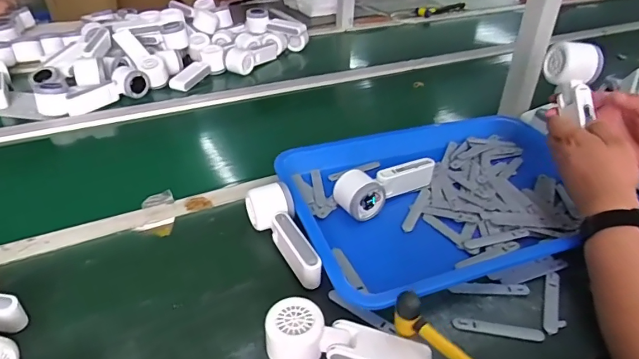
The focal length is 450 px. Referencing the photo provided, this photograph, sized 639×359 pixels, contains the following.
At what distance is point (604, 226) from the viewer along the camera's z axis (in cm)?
50.4

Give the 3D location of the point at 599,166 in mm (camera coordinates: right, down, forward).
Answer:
(338, -16, 539)

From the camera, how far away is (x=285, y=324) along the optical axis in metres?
0.44

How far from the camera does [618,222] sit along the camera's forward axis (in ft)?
1.63

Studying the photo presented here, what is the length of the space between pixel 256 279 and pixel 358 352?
17.1 cm

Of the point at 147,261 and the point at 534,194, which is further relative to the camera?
the point at 534,194

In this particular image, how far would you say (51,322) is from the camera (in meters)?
0.49

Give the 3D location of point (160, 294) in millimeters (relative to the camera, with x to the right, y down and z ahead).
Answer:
(-187, 135, 525)

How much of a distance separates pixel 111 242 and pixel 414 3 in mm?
1669

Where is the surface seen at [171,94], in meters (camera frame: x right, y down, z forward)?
(-0.330, -0.190, 1.000)

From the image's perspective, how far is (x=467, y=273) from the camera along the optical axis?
559 millimetres

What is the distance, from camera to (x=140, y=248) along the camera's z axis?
1.910 ft

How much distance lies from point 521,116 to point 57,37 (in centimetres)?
110.8

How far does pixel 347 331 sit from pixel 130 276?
27.5cm

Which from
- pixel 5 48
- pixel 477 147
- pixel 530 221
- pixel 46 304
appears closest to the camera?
pixel 46 304

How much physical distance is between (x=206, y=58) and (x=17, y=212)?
517 mm

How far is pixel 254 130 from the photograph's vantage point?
6.046ft

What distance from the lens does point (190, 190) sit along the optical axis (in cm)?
112.1

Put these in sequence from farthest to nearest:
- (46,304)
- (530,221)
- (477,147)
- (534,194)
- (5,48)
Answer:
(5,48)
(477,147)
(534,194)
(530,221)
(46,304)

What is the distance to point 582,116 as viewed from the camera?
0.60 metres

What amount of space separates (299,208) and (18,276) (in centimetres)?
35.1

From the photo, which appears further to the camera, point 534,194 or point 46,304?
point 534,194

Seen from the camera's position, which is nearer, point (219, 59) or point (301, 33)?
point (219, 59)
